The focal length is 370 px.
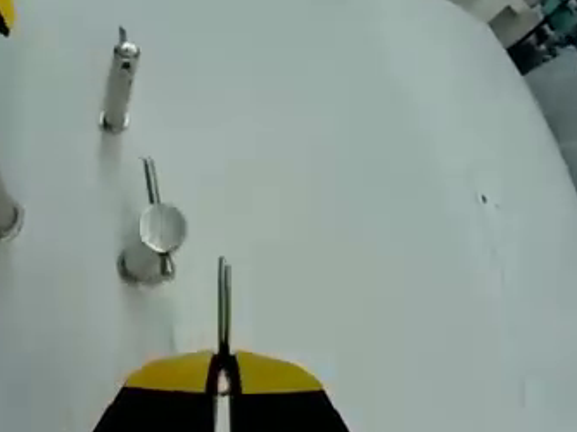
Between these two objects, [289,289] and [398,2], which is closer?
[289,289]

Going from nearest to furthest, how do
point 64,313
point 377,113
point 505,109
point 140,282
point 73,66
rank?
point 64,313
point 140,282
point 73,66
point 377,113
point 505,109

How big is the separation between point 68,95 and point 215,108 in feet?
0.334

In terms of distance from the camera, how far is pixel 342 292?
0.242m

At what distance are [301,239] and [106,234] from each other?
123 millimetres

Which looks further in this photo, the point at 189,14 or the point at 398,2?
the point at 398,2

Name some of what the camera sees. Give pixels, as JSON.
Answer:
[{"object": "cotter pin", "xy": [223, 299]}]

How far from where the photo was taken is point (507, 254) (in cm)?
38.2

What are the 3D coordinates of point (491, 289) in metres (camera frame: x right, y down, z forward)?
(0.218, 0.078, 0.341)

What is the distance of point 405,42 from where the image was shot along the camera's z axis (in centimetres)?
44.7

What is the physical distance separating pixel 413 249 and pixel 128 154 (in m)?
0.229

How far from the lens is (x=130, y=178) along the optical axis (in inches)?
7.74

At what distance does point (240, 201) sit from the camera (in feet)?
0.750

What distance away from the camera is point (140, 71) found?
0.742ft

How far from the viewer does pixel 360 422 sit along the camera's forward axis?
0.214 metres

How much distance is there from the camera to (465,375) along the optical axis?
0.280 m

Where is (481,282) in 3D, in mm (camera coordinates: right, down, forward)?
(199, 68, 333)

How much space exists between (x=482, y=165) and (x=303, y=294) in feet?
1.085
